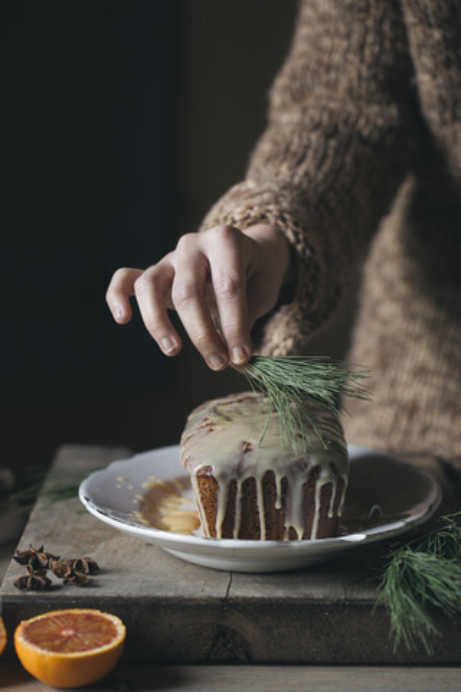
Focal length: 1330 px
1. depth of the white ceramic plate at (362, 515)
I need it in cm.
100.3 cm from the camera.
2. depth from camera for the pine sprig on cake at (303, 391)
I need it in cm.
That's 98.6 cm.
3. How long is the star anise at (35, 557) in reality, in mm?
Somewhere around 30 mm.
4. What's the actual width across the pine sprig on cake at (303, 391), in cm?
8.2 cm, roughly.
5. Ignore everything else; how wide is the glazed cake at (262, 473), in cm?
The glazed cake at (262, 473): about 12.2 cm.
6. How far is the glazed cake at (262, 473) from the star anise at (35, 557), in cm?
Estimated: 16.7 cm.
